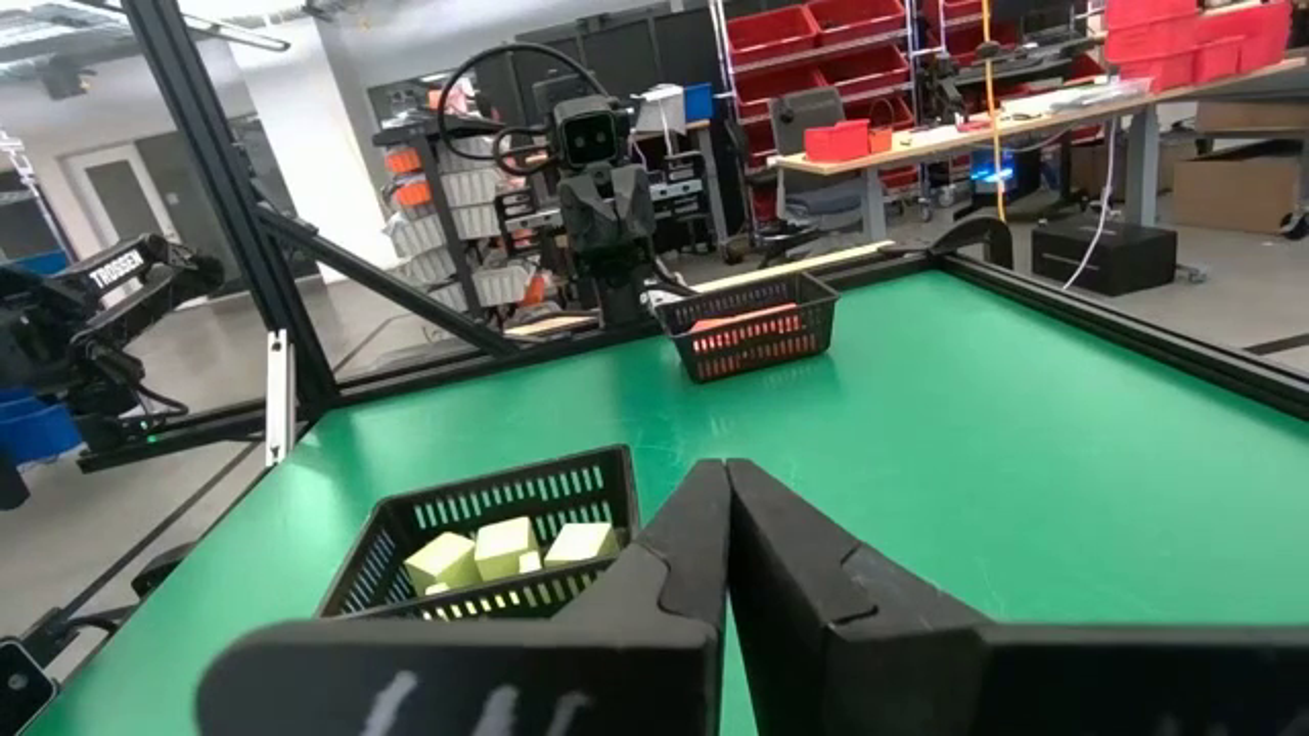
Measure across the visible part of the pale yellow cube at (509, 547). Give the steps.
Physical size ≈ 3.3 cm
Opposite edges: (476, 556), (537, 541)
Size in the image = √((537 - 476)² + (556 - 541)²) = 63 px
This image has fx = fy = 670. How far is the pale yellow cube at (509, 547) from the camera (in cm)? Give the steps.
Depth = focal length · physical size / size in the image = 670 · 3.3 / 63 = 35.1 cm
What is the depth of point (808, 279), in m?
0.63
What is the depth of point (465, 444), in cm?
57.6
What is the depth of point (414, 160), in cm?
278.2
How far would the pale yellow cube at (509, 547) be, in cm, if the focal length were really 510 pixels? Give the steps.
Depth = focal length · physical size / size in the image = 510 · 3.3 / 63 = 26.7 cm
